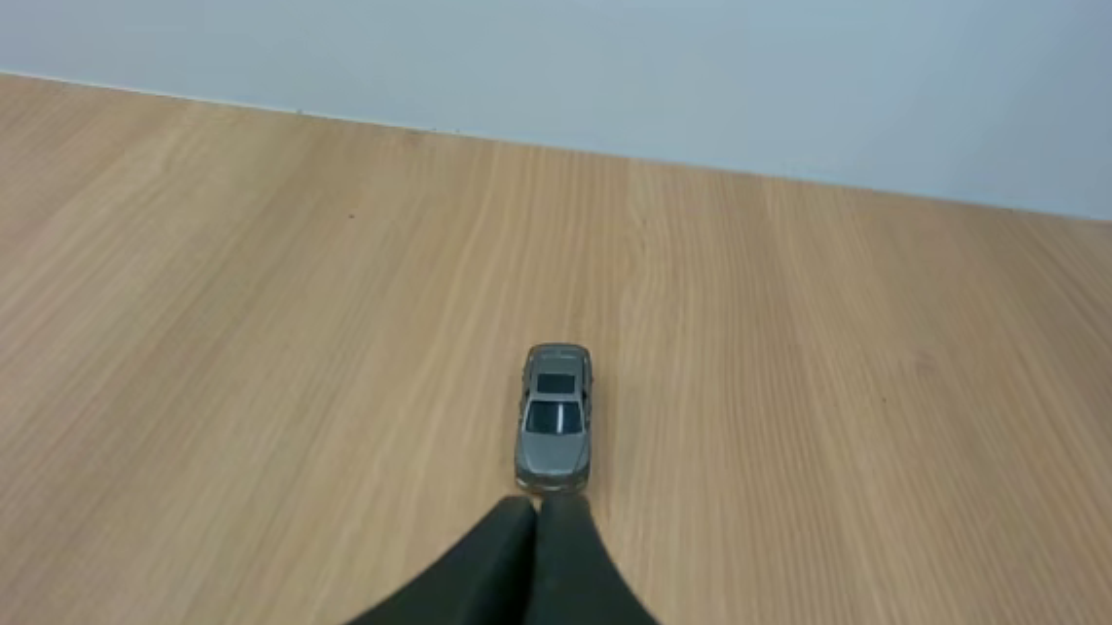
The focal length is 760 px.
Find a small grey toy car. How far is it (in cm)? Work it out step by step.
Location: (556, 402)
Edge pixels: (520, 417), (591, 417)
Size in pixels = 591 - 520 = 71 px
True size ≈ 2.5 cm
Distance from the camera = focal length * true size / size in pixels = 760 * 2.5 / 71 = 26.8 cm
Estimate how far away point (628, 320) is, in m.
0.340
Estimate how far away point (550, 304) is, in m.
0.340
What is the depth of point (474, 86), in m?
0.441
